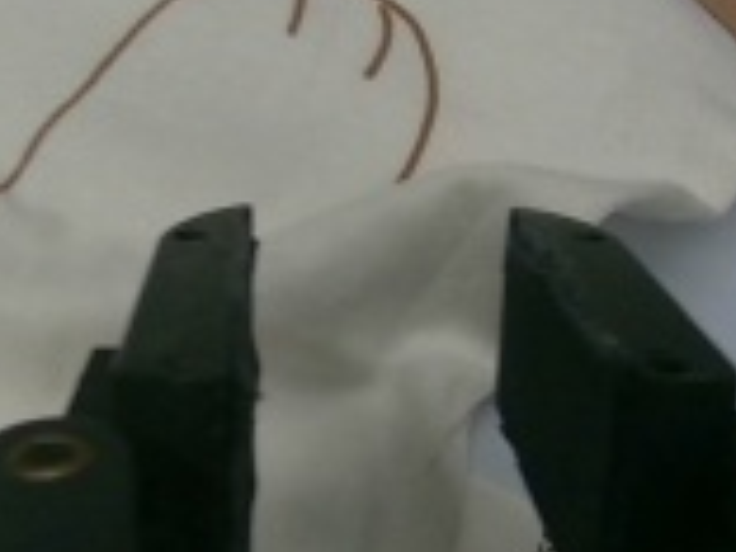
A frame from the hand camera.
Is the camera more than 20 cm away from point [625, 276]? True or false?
false
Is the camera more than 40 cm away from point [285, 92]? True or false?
false
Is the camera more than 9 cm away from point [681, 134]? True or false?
true
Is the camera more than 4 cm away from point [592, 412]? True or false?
true
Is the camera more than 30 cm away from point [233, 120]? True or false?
false
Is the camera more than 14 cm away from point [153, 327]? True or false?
false
